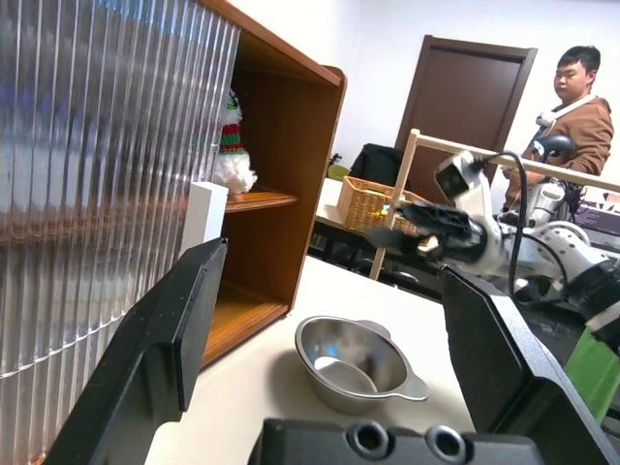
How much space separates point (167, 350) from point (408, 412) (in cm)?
39.2

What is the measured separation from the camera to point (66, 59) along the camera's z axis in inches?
6.99

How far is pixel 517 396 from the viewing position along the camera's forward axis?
72mm

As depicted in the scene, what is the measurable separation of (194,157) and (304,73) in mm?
189

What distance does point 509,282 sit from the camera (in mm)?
391

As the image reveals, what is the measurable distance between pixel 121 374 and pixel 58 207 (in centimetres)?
16.8

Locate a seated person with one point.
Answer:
(576, 97)

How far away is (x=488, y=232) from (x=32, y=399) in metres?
0.39

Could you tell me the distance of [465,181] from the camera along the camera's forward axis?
40.0 cm

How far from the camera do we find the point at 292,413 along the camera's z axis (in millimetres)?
364

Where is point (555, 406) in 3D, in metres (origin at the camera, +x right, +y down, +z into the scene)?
(0.044, 0.031, 0.068)

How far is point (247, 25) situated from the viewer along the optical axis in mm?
272

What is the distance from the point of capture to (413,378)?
380 millimetres

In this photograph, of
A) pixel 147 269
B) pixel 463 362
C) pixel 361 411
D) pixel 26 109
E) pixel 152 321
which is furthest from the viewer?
pixel 361 411

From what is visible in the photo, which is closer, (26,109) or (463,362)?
(463,362)

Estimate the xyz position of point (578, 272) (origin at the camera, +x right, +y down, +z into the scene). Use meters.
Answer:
(0.269, 0.040, 0.379)

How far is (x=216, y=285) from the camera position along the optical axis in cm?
10.1
